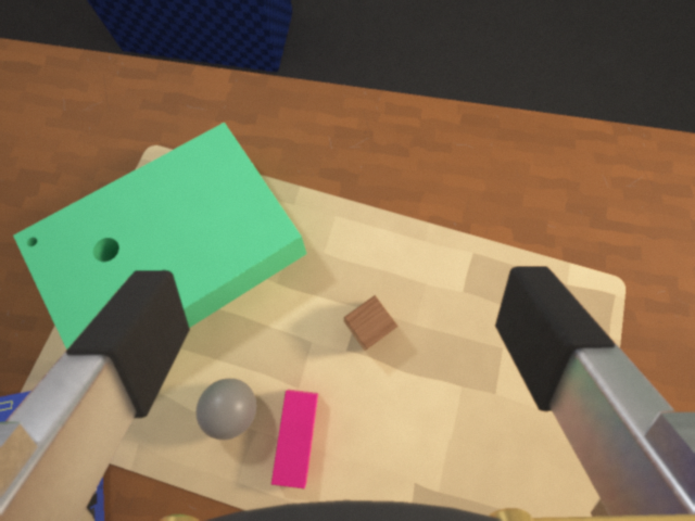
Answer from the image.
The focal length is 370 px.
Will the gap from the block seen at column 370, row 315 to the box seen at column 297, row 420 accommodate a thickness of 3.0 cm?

yes

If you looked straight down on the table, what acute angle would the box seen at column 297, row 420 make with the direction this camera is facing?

approximately 3°

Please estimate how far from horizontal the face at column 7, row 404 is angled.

approximately 0°

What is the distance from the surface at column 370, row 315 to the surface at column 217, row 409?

approximately 14.9 cm

